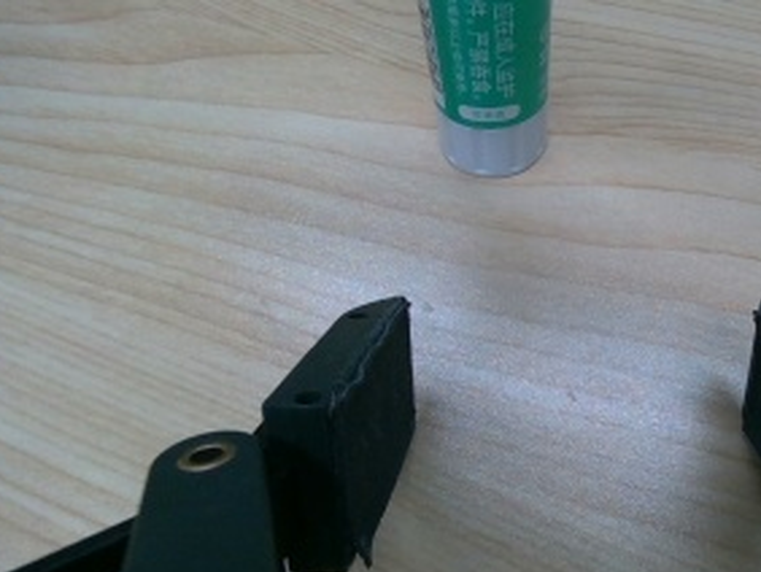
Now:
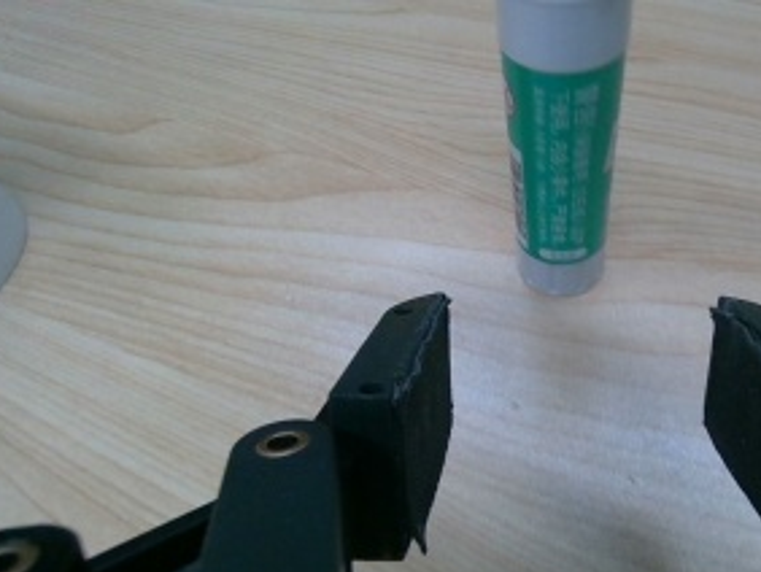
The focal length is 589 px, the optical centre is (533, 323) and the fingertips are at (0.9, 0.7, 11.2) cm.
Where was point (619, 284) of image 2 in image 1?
[565, 163]
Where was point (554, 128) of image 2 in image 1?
out of view
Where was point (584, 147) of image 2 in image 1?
out of view
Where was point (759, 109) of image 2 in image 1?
out of view
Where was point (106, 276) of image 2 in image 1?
out of view
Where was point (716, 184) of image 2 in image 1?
[686, 52]
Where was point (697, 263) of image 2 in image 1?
[662, 140]
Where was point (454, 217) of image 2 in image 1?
[364, 85]
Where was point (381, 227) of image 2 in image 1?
[271, 97]
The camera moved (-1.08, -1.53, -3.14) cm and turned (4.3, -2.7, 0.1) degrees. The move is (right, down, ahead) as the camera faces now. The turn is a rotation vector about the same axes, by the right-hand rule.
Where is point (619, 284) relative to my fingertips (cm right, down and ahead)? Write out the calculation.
In image 1: (565, 163)
Lens distortion: small
Without the rotation = (565, 163) rotated by (-4.3, 2.7, -0.1) degrees = (592, 209)
Shift in y = 209 − 284 = -75 px
Pixels from centre = 209 − 323 = -114 px
Depth = (focal length × move down − pixels from centre × move ahead) / shift = (589 × (-1.53) − (-114) × (-3.14)) / (-75) = (-901.17 − 357.96) / (-75) = -1259.13 / (-75) = 16.8 cm
Right of the camera = (x − centre x) × depth / focal length = (619 − 533) × 16.8 / 589 = 2.5 cm
Down from the camera = (y − centre y) × depth / focal length = (284 − 323) × 16.8 / 589 = -1.1 cm
From the fingertips = (right, down, depth) − fingertips = (2.5, -1.1, 16.8) − (0.9, 0.7, 11.2) = (1.6, -1.8, 5.6) cm
Between the fingers? no
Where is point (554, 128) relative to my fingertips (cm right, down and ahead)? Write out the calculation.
In image 1: out of view, so can't triangulate
Estimated depth ≈ 11.9 cm
Right of the camera = (x − centre x) × depth / focal length = (554 − 533) × 11.9 / 589 = 0.4 cm
Down from the camera = (y − centre y) × depth / focal length = (128 − 323) × 11.9 / 589 = -3.9 cm
From the fingertips = (right, down, depth) − fingertips = (0.4, -3.9, 11.9) − (0.9, 0.7, 11.2) = (-0.5, -4.6, 0.7) cm
Between the fingers? no
